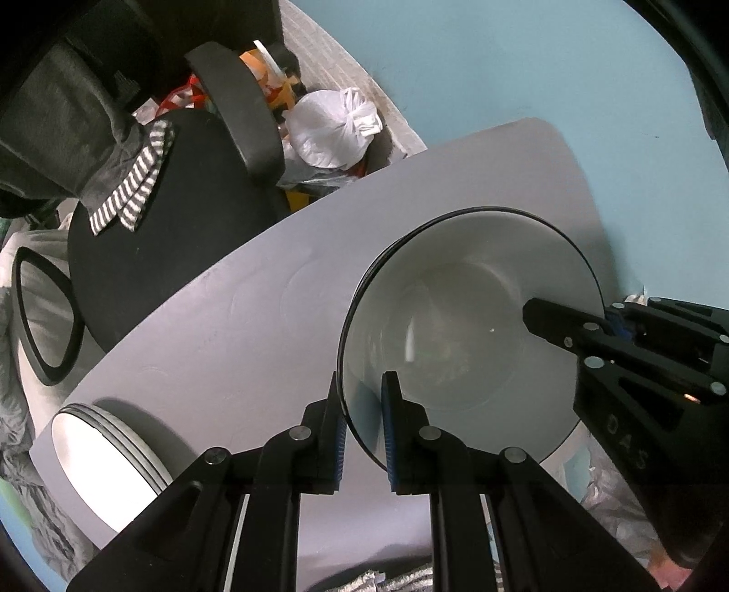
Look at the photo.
Could you figure out which of point [277, 371] and point [583, 364] is farther away? point [277, 371]
Guess how far point [360, 84] is from the lens. No need to be exact. 48 centimetres
Estimate how far from the lens point [342, 391] is. No need to be exact. 9 centimetres
Which of point [513, 98] or point [231, 329] is the shorter distance from the camera? point [231, 329]
